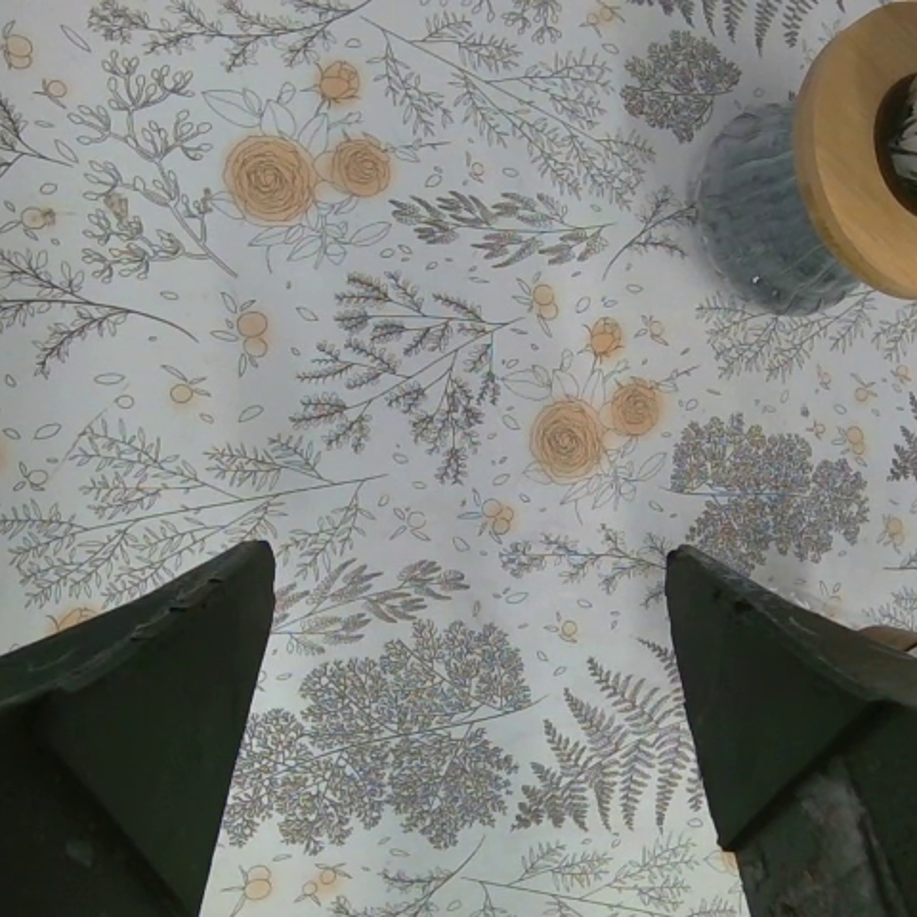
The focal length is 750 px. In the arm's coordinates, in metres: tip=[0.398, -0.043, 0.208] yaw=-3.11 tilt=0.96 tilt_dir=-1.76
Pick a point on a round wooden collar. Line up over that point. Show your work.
Round wooden collar: at (906, 256)
Where the gripper would land: (338, 530)
Error right in the image ≈ 0.210 m
Error up in the image ≈ 0.113 m
Image right, in the arm's axes = (cos(yaw), sin(yaw)) = (cos(-3.11), sin(-3.11)) = (-1.000, -0.032)
Image up, in the arm's axes = (-sin(yaw), cos(yaw)) = (0.032, -1.000)
Move = error right × image right + error up × image up = 0.210 × (-1.000, -0.032) + 0.113 × (0.032, -1.000) = (-0.206, -0.120) m
New position = tip + move = (0.398, -0.043) + (-0.206, -0.120) = (0.192, -0.163) m
Distance to move = √((-0.206)² + (-0.120)²) = 0.238 m
Lined up already (within 0.02 m)? 0.238 ≥ 0.02, so no
